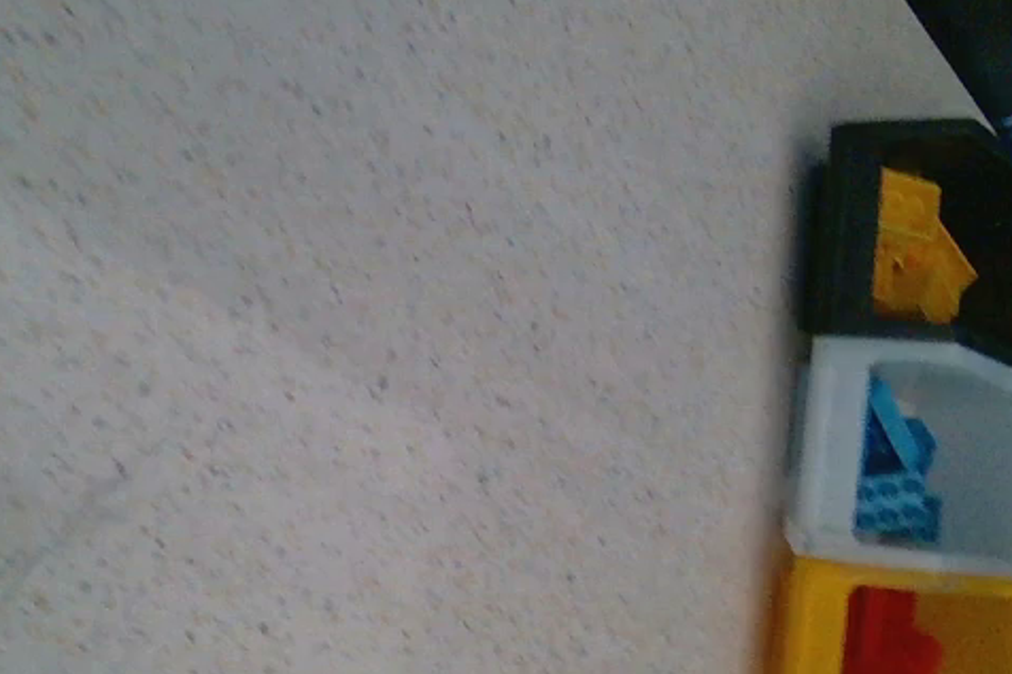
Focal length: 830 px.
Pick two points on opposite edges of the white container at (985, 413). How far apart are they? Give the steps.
Physical size ≈ 11.8 cm
Edges: (910, 566), (931, 344)
Apparent size = √((931 − 910)² + (566 − 344)²) = 223 px
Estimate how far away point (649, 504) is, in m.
0.42
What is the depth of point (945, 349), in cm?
43.4
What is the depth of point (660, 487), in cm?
42.5
